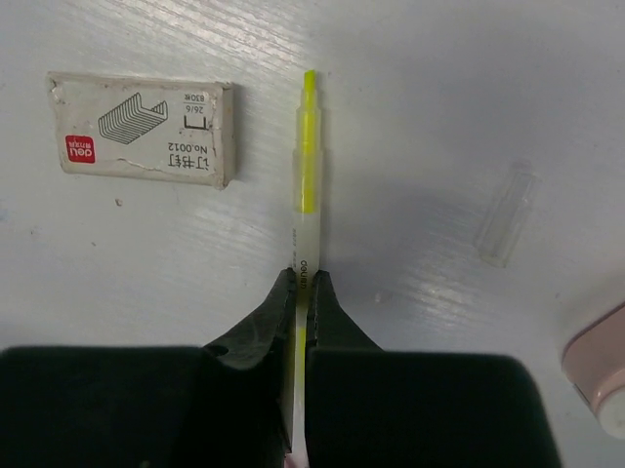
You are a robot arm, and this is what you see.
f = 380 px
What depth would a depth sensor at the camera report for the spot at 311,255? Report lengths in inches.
Around 5.6 inches
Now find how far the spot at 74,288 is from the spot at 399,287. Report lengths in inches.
Around 5.3 inches
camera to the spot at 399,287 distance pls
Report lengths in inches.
Around 5.9 inches
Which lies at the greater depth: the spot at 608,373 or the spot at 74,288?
The spot at 74,288
